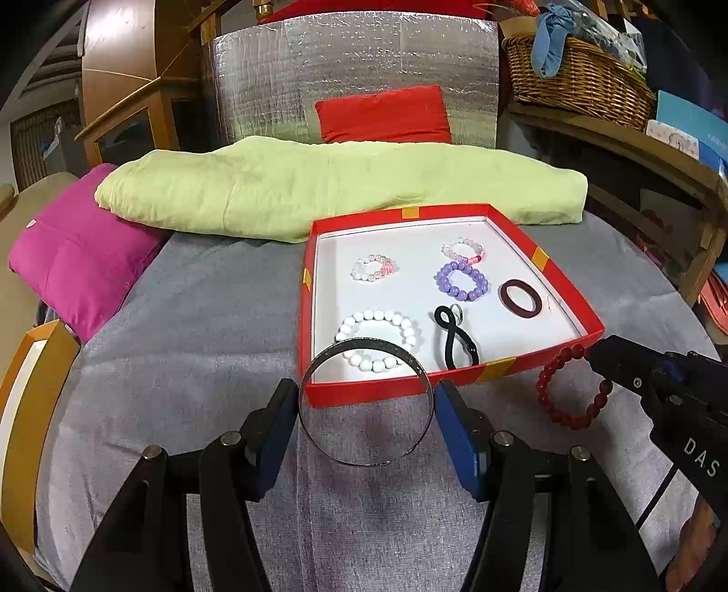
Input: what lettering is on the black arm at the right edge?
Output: The letters DAS are printed on it in a light colour.
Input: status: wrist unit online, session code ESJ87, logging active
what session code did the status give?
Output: ESJ87
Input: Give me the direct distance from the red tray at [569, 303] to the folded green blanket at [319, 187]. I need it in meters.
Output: About 0.357 m.
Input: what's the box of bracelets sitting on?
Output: It's sitting on a grey fabric-covered surface.
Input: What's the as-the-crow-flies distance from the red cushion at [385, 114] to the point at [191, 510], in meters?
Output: About 0.959 m.
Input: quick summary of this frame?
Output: Two black grippers are in view, one holding a silvery bangle and the other a dark red bead bracelet, near a shallow box of bracelets with cushions behind.
